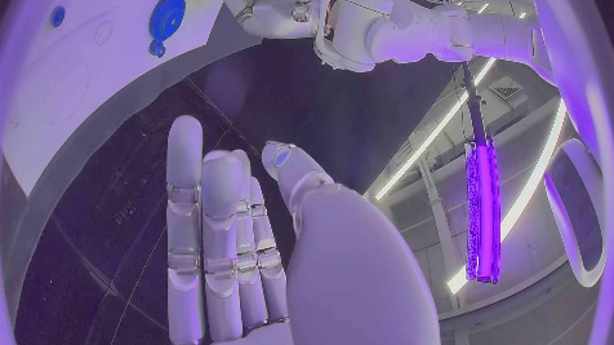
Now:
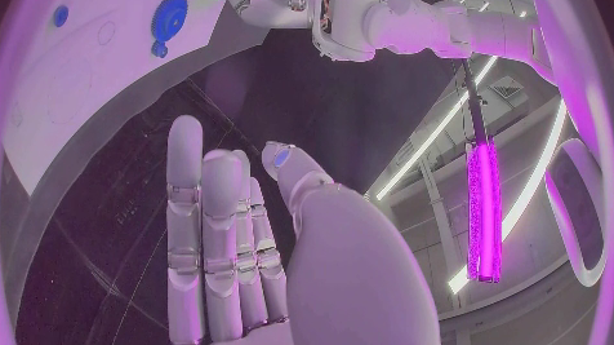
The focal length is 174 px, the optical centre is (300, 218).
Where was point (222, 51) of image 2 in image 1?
[221, 50]
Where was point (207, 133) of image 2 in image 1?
[206, 133]
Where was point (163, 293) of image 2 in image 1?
[161, 294]
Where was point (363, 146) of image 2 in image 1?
[362, 146]
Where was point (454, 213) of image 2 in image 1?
[453, 214]
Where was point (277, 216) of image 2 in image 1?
[277, 216]
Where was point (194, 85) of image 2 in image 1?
[192, 85]
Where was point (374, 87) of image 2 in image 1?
[373, 87]
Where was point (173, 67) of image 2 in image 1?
[171, 67]
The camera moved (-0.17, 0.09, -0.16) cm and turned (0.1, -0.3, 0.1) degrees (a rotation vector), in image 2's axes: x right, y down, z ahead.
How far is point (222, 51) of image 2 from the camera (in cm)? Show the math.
In image 1: (221, 50)
Lens distortion: too large to triangulate
Depth ≈ 36.3 cm
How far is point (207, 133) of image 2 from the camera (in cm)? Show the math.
In image 1: (206, 133)
Lens distortion: too large to triangulate
Depth ≈ 75.0 cm
